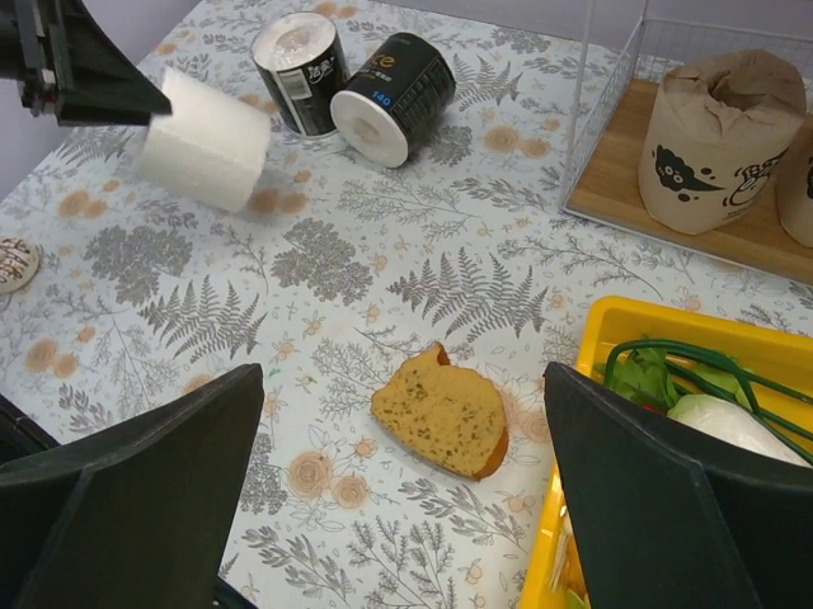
Picture the camera frozen in place: which way must the plain white paper-towel roll at 205,151 move to reach the horizontal centre of the image?
a. left
b. right
Answer: b
With an aperture of 6.5 inches, is the gripper too narrow for the tan paper towel roll at 729,111?
a. Yes
b. No
Answer: b
select one, left or right: which side of the tan paper towel roll at 729,111 is the plain white paper-towel roll at 205,151 on in the picture?
a. right
b. left
Answer: b
To place the bottom board at 755,241 at the horizontal centre of the image, should we move it left or right?
a. left
b. right
Answer: a
If the robot picked up the bottom board at 755,241 and carried it over to the tan paper towel roll at 729,111, would it move up or down in the image?
a. up
b. down
Answer: a
